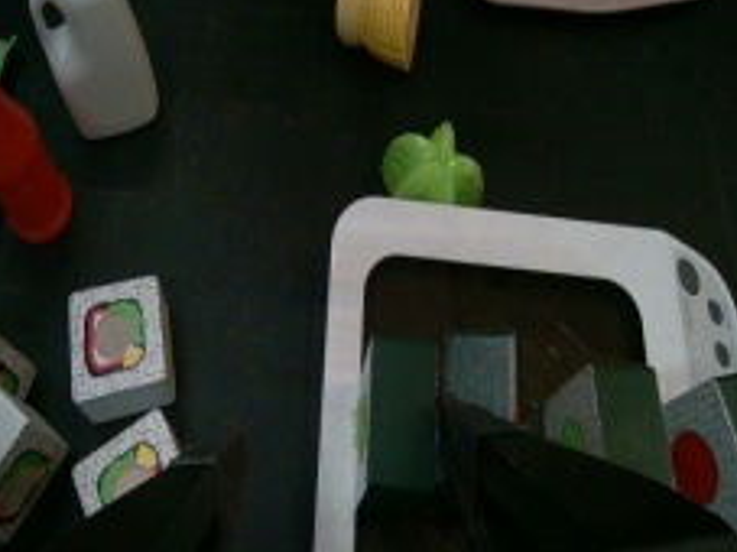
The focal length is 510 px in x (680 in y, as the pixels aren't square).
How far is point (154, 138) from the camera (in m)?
0.249
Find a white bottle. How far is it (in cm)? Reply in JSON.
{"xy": [95, 50], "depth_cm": 21.3}
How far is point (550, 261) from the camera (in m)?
0.203
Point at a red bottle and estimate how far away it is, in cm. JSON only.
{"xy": [4, 144], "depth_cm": 19.1}
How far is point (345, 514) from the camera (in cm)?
17.2
